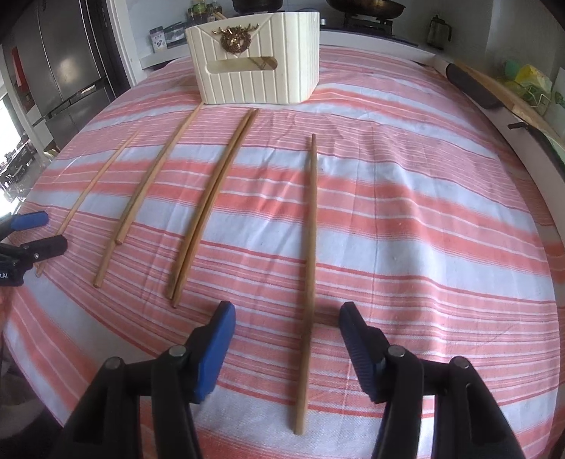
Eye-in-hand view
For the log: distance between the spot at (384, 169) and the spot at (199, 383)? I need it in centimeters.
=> ~19.6 centimeters
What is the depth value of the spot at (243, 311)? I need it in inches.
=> ~4.8 inches
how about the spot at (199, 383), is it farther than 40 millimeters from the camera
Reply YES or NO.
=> YES
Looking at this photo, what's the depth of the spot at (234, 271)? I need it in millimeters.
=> ~136 millimeters
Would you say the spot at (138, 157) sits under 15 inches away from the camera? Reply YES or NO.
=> YES
